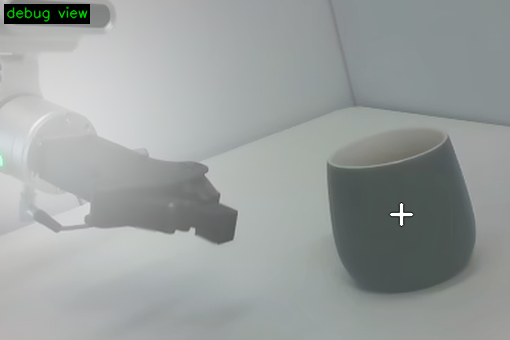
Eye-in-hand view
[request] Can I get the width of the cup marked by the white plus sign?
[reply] Approx. 9.0 cm
